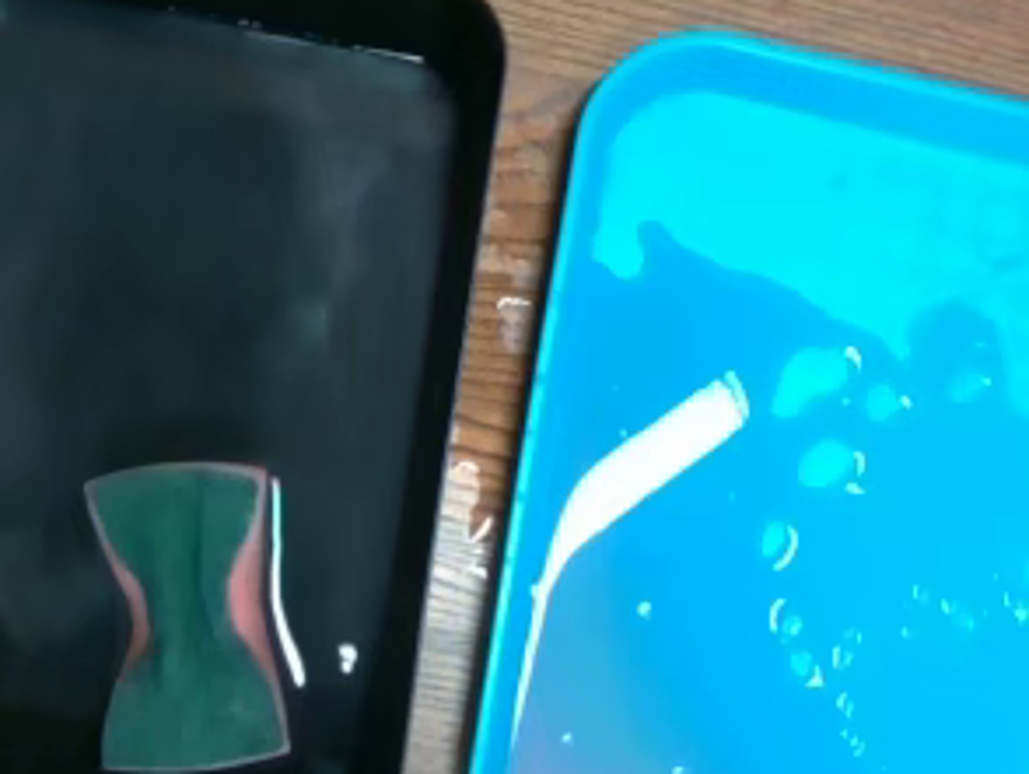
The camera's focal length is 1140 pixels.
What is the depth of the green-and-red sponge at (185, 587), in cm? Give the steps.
True size ≈ 9.1 cm
Edge pixels: (178, 462), (196, 773)
Size in pixels = √((196 − 178)² + (773 − 462)²) = 312 px
Distance = focal length × true size / size in pixels = 1140 × 9.1 / 312 = 33.2 cm
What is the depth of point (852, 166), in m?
0.40
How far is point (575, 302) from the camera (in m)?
0.38
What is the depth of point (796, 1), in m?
0.41
